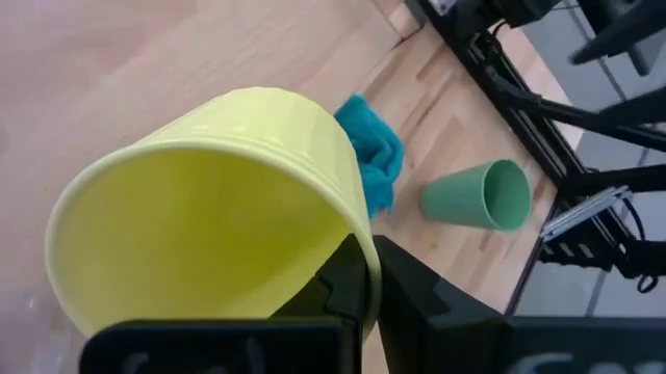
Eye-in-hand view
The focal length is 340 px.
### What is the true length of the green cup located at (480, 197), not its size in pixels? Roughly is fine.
I'd say 0.14 meters.

